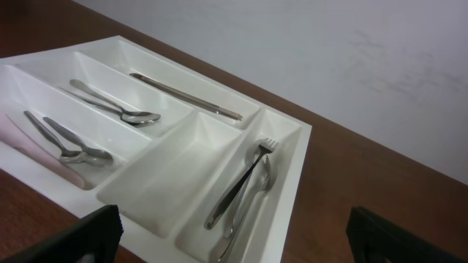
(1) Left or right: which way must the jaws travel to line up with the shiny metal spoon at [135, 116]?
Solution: left
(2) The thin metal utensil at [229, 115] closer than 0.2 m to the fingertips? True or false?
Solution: False.
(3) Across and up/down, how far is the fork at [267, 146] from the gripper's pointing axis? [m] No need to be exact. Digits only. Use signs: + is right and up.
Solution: [0.06, -0.11]
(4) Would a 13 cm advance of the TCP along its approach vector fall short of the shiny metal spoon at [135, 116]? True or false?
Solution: True.
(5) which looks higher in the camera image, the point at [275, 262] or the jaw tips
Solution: The jaw tips.
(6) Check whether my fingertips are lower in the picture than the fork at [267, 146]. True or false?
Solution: True.
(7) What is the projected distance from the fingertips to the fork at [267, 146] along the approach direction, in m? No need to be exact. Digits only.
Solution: 0.27
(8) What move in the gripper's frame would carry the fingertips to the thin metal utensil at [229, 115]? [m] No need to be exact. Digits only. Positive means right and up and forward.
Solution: [-0.01, -0.09, 0.36]
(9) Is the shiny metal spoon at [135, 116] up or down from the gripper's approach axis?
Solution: down
